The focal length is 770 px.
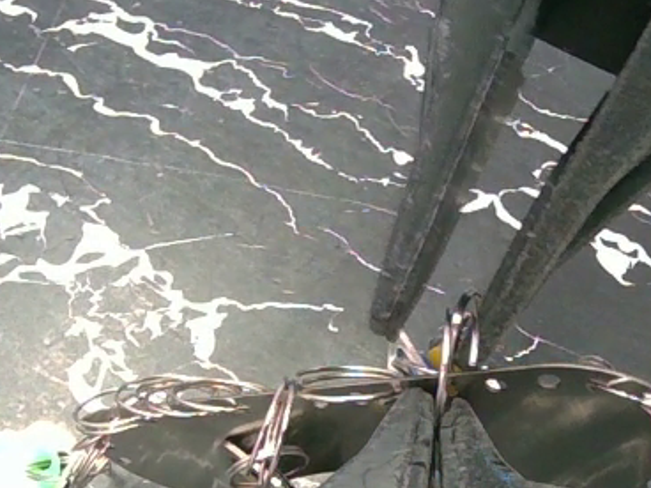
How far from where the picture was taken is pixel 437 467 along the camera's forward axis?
104 millimetres

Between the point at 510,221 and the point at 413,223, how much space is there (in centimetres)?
18.4

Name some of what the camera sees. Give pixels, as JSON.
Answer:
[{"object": "keyring", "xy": [457, 350]}]

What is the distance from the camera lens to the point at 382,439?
11.2 centimetres

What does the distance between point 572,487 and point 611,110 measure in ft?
0.250

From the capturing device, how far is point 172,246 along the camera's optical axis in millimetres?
288

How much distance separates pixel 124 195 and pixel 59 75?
0.228 ft

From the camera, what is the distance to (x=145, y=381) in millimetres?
252

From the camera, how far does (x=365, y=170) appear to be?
317 mm

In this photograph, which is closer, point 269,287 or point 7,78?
point 269,287

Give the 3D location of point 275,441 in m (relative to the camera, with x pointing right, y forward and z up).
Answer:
(-0.010, 0.162, -0.042)

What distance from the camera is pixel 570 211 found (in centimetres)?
11.9

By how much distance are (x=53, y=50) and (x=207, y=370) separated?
6.46 inches

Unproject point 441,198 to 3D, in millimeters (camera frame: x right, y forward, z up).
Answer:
(20, 129, 8)

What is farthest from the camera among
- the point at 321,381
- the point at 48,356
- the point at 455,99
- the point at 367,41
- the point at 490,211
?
the point at 367,41

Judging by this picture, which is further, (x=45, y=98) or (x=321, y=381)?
(x=45, y=98)

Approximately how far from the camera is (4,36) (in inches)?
13.62

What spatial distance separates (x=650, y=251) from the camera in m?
0.302
